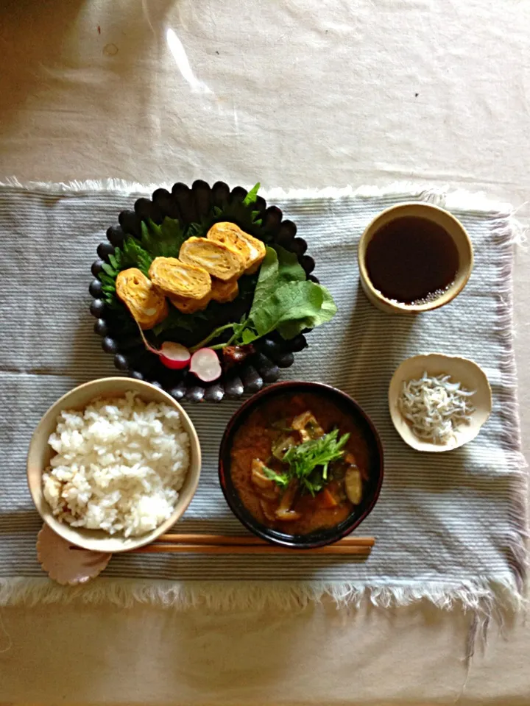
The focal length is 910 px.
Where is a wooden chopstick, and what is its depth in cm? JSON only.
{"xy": [247, 545], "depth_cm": 66.0}
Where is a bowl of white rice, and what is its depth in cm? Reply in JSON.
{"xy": [114, 464], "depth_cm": 62.8}
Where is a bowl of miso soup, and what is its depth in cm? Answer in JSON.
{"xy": [301, 464], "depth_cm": 62.4}
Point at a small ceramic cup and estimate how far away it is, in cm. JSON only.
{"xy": [436, 219], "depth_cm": 66.9}
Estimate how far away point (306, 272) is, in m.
0.662
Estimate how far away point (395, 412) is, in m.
0.671
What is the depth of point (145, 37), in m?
0.737
